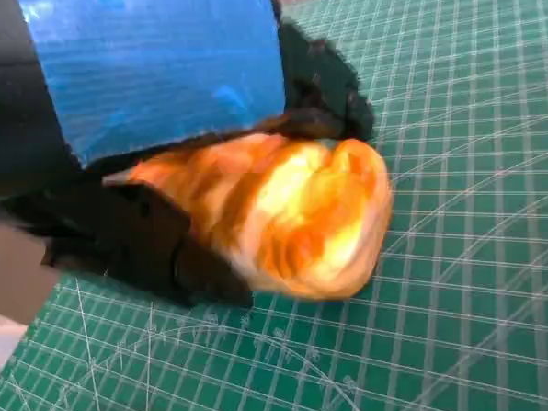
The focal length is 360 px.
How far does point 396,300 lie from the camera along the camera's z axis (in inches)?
4.77

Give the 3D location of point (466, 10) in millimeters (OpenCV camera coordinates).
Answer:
(104, -105, 192)

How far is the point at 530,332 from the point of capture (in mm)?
101

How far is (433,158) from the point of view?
14.7 cm

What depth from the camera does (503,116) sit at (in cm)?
14.5

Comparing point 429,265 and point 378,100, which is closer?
point 429,265

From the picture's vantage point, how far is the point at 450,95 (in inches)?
6.41

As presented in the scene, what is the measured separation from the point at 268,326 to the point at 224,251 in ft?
0.133

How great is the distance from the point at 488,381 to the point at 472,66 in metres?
0.137

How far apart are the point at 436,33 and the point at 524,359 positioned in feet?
0.542

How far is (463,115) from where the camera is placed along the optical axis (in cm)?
15.3

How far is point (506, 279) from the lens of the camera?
11.1 cm

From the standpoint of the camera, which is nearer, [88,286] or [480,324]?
[480,324]

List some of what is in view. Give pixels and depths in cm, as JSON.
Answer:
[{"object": "glossy orange bread", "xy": [300, 216], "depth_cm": 10.6}]

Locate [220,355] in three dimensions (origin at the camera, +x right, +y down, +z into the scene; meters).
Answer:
(-0.021, 0.057, 0.137)

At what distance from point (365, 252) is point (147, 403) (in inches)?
4.09

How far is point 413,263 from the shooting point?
12.6cm
